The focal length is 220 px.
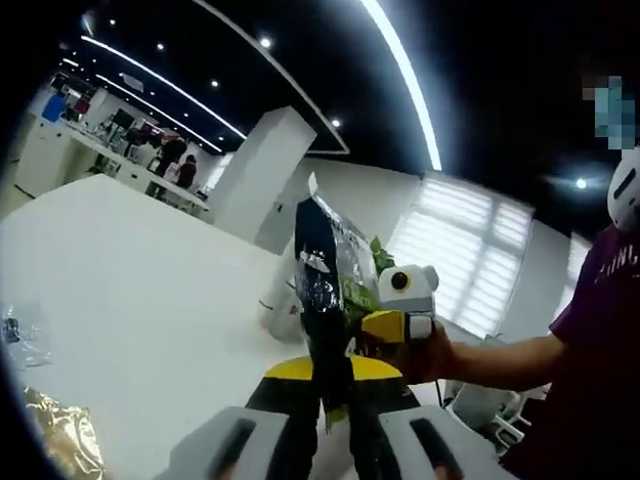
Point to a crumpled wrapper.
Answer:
(59,437)

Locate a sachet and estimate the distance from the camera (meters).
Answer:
(326, 289), 0.089 meters

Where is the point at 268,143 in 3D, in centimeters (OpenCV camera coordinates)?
(-70.3, -131.7, 269.8)

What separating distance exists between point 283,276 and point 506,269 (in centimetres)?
264.8

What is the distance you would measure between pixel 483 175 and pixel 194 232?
308.7 cm

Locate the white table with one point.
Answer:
(126, 304)

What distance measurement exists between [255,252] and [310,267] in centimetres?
92.9

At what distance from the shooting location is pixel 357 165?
11.157ft

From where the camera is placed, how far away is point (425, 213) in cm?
254.9

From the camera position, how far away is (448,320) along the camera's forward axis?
77.49 inches

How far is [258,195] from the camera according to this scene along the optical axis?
2.797m

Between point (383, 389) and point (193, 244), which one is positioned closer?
point (383, 389)

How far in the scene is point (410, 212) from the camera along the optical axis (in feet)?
8.738

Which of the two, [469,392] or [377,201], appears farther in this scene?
[377,201]

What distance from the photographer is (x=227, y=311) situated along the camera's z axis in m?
0.283

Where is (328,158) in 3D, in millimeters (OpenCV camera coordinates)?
(139, -1505, 3781)

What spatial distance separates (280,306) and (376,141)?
314.5 centimetres

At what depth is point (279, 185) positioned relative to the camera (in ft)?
9.697

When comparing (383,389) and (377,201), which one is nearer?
(383,389)

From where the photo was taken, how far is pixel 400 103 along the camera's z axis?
200.0cm
